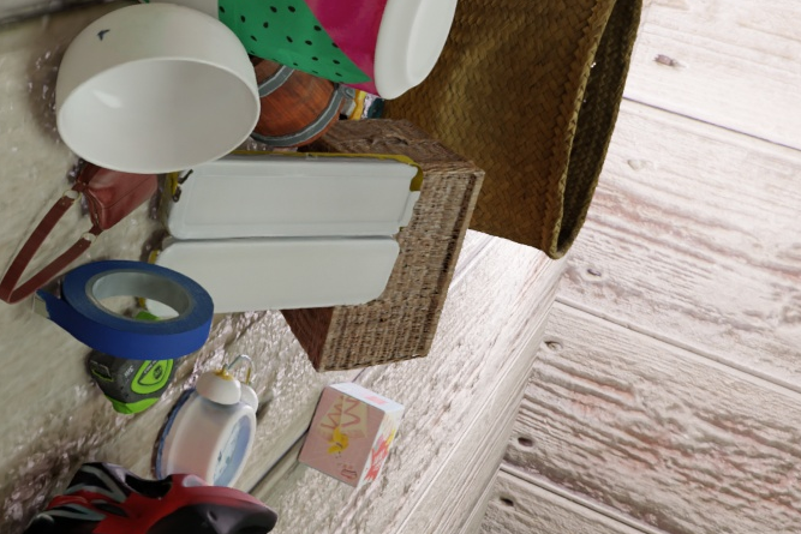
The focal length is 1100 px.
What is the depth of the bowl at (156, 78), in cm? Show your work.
Edge pixels: (55, 88), (256, 88)
Actual size ~ 10.6 cm
Size in the image = 256 - 55 = 201 px
Distance = focal length * actual size / size in the image = 1100 * 10.6 / 201 = 58.0 cm
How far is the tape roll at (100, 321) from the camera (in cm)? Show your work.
Edge pixels: (37, 294), (213, 314)
Actual size ~ 10.4 cm
Size in the image = sqrt((213 - 37)**2 + (314 - 294)**2) = 177 px
Distance = focal length * actual size / size in the image = 1100 * 10.4 / 177 = 64.6 cm
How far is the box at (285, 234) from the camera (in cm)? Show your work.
Edge pixels: (161, 218), (411, 218)
Actual size ~ 17.8 cm
Size in the image = 411 - 161 = 250 px
Distance = focal length * actual size / size in the image = 1100 * 17.8 / 250 = 78.3 cm
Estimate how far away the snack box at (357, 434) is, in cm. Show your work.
Edge pixels: (369, 390), (333, 478)
Actual size ~ 11.0 cm
Size in the image = sqrt((369 - 333)**2 + (478 - 390)**2) = 95 px
Distance = focal length * actual size / size in the image = 1100 * 11.0 / 95 = 127.4 cm
